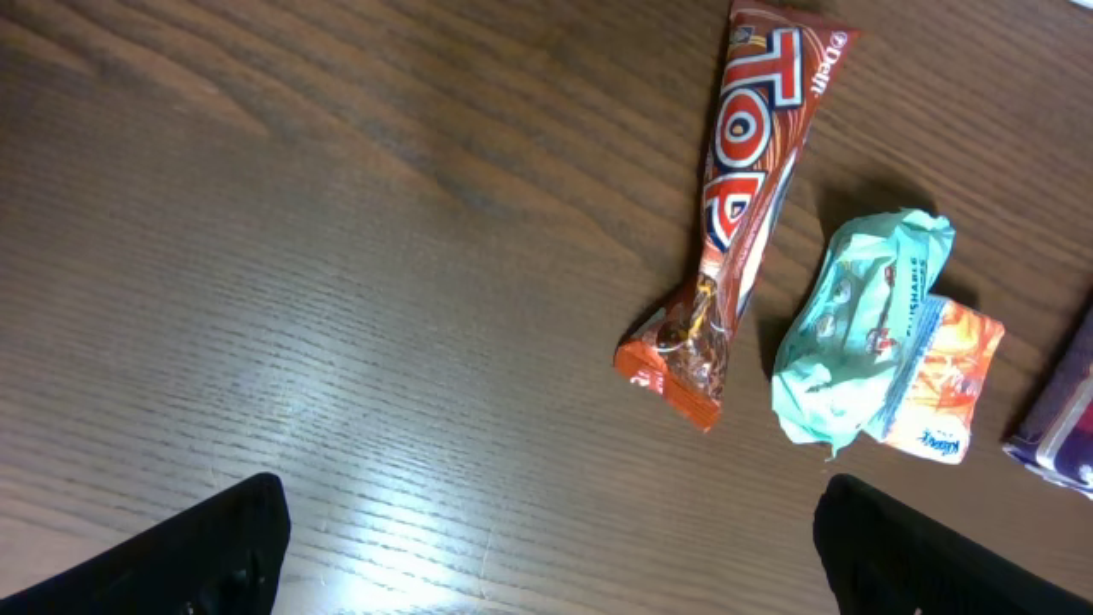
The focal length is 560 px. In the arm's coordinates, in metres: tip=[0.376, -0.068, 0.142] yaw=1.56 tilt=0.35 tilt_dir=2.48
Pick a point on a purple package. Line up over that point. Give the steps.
Purple package: pixel (1049, 445)
Spot straight below the gripper: (473, 325)
Offset right in the picture ≈ 0.304 m
Offset up in the picture ≈ -0.073 m
Picture right, in the arm's axes = (cos(yaw), sin(yaw)) = (cos(1.56), sin(1.56)) = (0.011, 1.000)
Picture up, in the arm's axes = (-sin(yaw), cos(yaw)) = (-1.000, 0.011)
Move = offset right × picture right + offset up × picture up = 0.304 × (0.011, 1.000) + (-0.073) × (-1.000, 0.011) = (0.076, 0.303) m
New position = tip + move = (0.376, -0.068) + (0.076, 0.303) = (0.452, 0.235) m
Length of the move = √(0.076² + 0.303²) = 0.312 m
Lined up before moving (within 0.02 m)? 0.312 ≥ 0.02, so no
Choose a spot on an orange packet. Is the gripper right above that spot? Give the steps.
Orange packet: pixel (788, 48)
Spot straight below the gripper: (473, 325)
Offset right in the picture ≈ 0.121 m
Offset up in the picture ≈ 0.112 m
Picture right, in the arm's axes = (cos(yaw), sin(yaw)) = (cos(1.56), sin(1.56)) = (0.011, 1.000)
Picture up, in the arm's axes = (-sin(yaw), cos(yaw)) = (-1.000, 0.011)
Move = offset right × picture right + offset up × picture up = 0.121 × (0.011, 1.000) + 0.112 × (-1.000, 0.011) = (-0.111, 0.122) m
New position = tip + move = (0.376, -0.068) + (-0.111, 0.122) = (0.265, 0.054) m
Length of the move = √((-0.111)² + 0.122²) = 0.165 m
Lined up (within 0.02 m)? 0.165 ≥ 0.02, so no
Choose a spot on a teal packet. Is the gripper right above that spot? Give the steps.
Teal packet: pixel (844, 347)
Spot straight below the gripper: (473, 325)
Offset right in the picture ≈ 0.160 m
Offset up in the picture ≈ -0.009 m
Picture right, in the arm's axes = (cos(yaw), sin(yaw)) = (cos(1.56), sin(1.56)) = (0.011, 1.000)
Picture up, in the arm's axes = (-sin(yaw), cos(yaw)) = (-1.000, 0.011)
Move = offset right × picture right + offset up × picture up = 0.160 × (0.011, 1.000) + (-0.009) × (-1.000, 0.011) = (0.011, 0.160) m
New position = tip + move = (0.376, -0.068) + (0.011, 0.160) = (0.387, 0.092) m
Length of the move = √(0.011² + 0.160²) = 0.160 m
Lined up (within 0.02 m)? 0.160 ≥ 0.02, so no
